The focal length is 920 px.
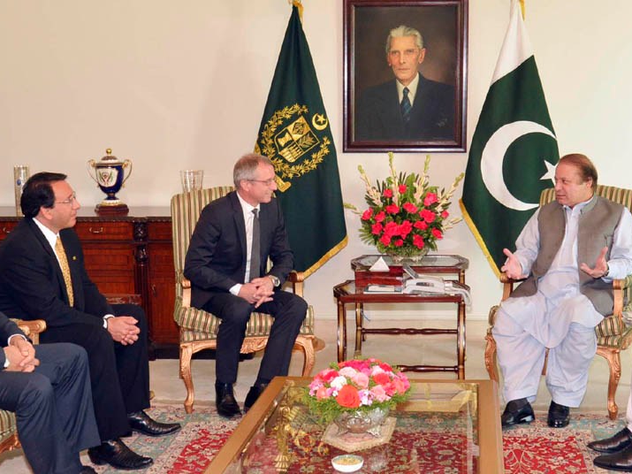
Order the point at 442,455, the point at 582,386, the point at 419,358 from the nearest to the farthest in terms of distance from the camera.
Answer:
the point at 442,455 → the point at 582,386 → the point at 419,358

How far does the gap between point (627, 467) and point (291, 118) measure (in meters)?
3.12

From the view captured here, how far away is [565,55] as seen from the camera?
5905 mm

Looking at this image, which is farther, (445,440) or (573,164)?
(573,164)

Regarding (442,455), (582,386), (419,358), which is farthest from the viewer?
(419,358)

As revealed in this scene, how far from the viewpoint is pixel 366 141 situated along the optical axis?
6160mm

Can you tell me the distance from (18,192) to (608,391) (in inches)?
148

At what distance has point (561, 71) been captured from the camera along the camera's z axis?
592cm

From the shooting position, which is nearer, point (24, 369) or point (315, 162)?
point (24, 369)

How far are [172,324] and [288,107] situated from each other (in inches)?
61.1

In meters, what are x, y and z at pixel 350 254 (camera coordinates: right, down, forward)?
(0.24, 0.12, 6.31)

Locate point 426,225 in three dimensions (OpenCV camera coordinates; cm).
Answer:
(61, -6, 502)

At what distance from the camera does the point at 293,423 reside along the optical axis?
10.8ft

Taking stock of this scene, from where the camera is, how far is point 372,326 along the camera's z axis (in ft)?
20.8

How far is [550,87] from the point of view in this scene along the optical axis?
5.94 metres

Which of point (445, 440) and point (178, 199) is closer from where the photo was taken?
point (445, 440)

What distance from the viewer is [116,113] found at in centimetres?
632

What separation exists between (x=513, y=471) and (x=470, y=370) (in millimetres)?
1643

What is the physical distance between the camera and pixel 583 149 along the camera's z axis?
5994mm

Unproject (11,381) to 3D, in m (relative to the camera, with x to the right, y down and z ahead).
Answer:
(-1.09, 0.52, 3.41)

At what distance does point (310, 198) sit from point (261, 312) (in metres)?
1.40

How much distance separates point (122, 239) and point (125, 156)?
37.1 inches

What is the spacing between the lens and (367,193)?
18.6 feet
